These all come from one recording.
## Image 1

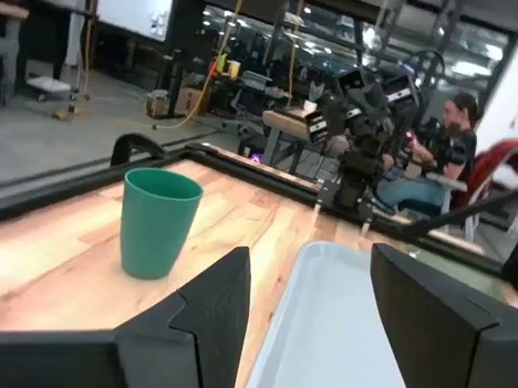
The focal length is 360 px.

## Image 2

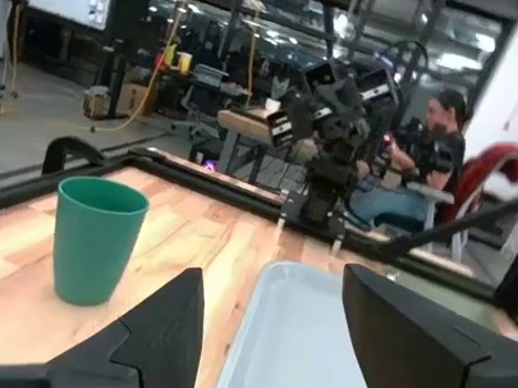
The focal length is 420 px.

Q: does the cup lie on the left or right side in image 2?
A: left
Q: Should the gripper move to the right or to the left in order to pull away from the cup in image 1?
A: right
